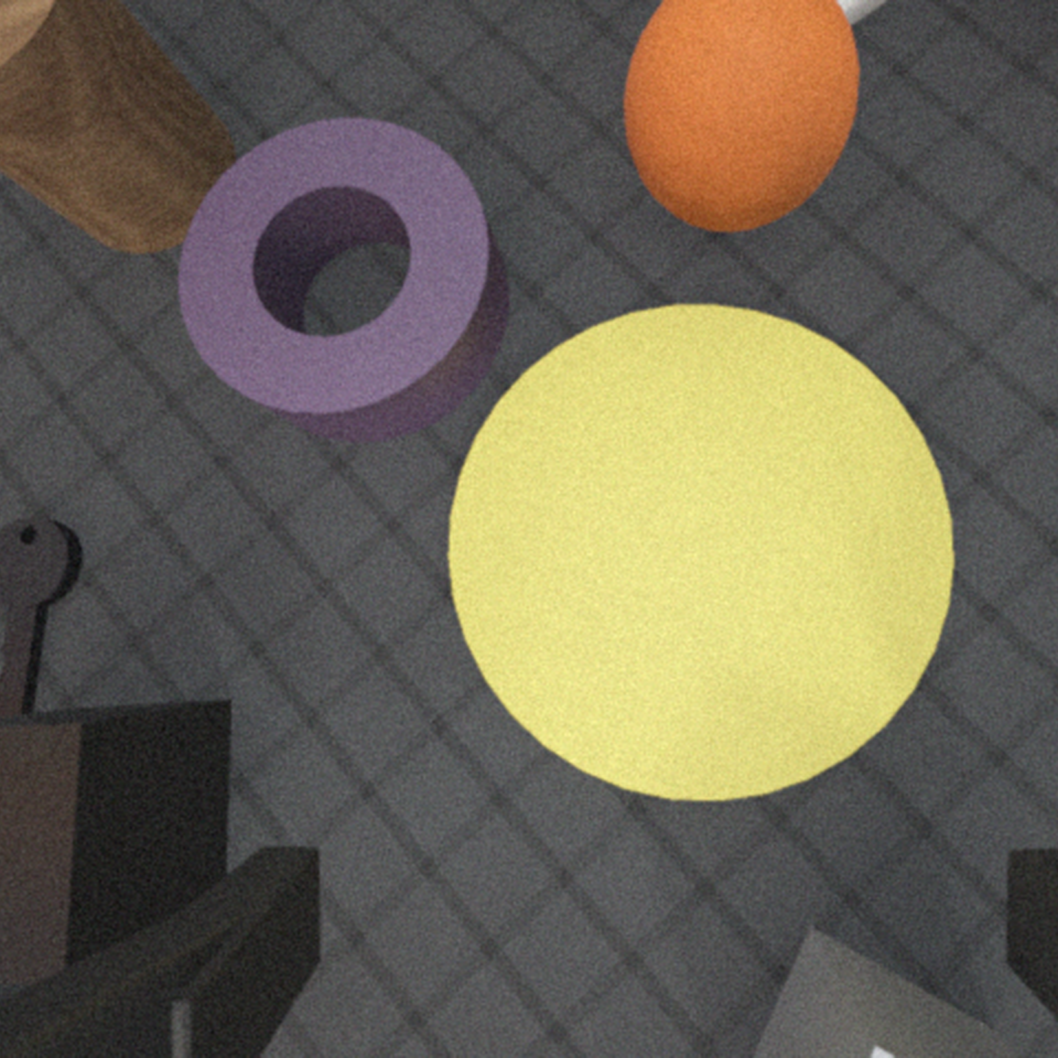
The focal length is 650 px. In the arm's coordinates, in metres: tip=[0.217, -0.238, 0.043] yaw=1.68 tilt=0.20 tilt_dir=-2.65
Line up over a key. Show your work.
Key: at (27, 591)
Going straight down, the gripper lands at: (661, 858)
Gap right in the picture ~ -0.132 m
Gap up in the picture ~ 0.051 m
Picture right, in the arm's axes = (cos(yaw), sin(yaw)) = (cos(1.68), sin(1.68)) = (-0.109, 0.994)
Picture up, in the arm's axes = (-sin(yaw), cos(yaw)) = (-0.994, -0.109)
Move = gap right * picture right + gap up * picture up = -0.132 * (-0.109, 0.994) + 0.051 * (-0.994, -0.109) = (-0.036, -0.137) m
Goal = tip + move = (0.217, -0.238) + (-0.036, -0.137) = (0.181, -0.375) m
Length of the move = sqrt((-0.036)**2 + (-0.137)**2) = 0.142 m
Lined up before moving (within 0.02 m)? 0.142 >= 0.02, so no
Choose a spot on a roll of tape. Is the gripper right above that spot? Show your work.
Roll of tape: at (298, 234)
Going straight down, the gripper lands at: (661, 858)
Gap right in the picture ~ -0.074 m
Gap up in the picture ~ 0.125 m
Picture right, in the arm's axes = (cos(yaw), sin(yaw)) = (cos(1.68), sin(1.68)) = (-0.109, 0.994)
Picture up, in the arm's axes = (-sin(yaw), cos(yaw)) = (-0.994, -0.109)
Move = gap right * picture right + gap up * picture up = -0.074 * (-0.109, 0.994) + 0.125 * (-0.994, -0.109) = (-0.116, -0.087) m
Goal = tip + move = (0.217, -0.238) + (-0.116, -0.087) = (0.101, -0.325) m
Length of the move = sqrt((-0.116)**2 + (-0.087)**2) = 0.145 m
Lined up (within 0.02 m)? 0.145 >= 0.02, so no
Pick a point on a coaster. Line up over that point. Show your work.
Coaster: at (702, 552)
Going straight down, the gripper lands at: (661, 858)
Gap right in the picture ~ 0.009 m
Gap up in the picture ~ 0.057 m
Picture right, in the arm's axes = (cos(yaw), sin(yaw)) = (cos(1.68), sin(1.68)) = (-0.109, 0.994)
Picture up, in the arm's axes = (-sin(yaw), cos(yaw)) = (-0.994, -0.109)
Move = gap right * picture right + gap up * picture up = 0.009 * (-0.109, 0.994) + 0.057 * (-0.994, -0.109) = (-0.058, 0.003) m
Goal = tip + move = (0.217, -0.238) + (-0.058, 0.003) = (0.159, -0.235) m
Length of the move = sqrt((-0.058)**2 + 0.003**2) = 0.058 m
Lined up before moving (within 0.02 m)? 0.058 >= 0.02, so no
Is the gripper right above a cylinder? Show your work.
Cylinder: at (67, 111)
Going straight down, the gripper lands at: (661, 858)
Gap right in the picture ~ -0.105 m
Gap up in the picture ~ 0.135 m
Picture right, in the arm's axes = (cos(yaw), sin(yaw)) = (cos(1.68), sin(1.68)) = (-0.109, 0.994)
Picture up, in the arm's axes = (-sin(yaw), cos(yaw)) = (-0.994, -0.109)
Move = gap right * picture right + gap up * picture up = -0.105 * (-0.109, 0.994) + 0.135 * (-0.994, -0.109) = (-0.123, -0.119) m
Goal = tip + move = (0.217, -0.238) + (-0.123, -0.119) = (0.094, -0.357) m
Length of the move = sqrt((-0.123)**2 + (-0.119)**2) = 0.171 m
Lined up (within 0.02 m)? 0.171 >= 0.02, so no
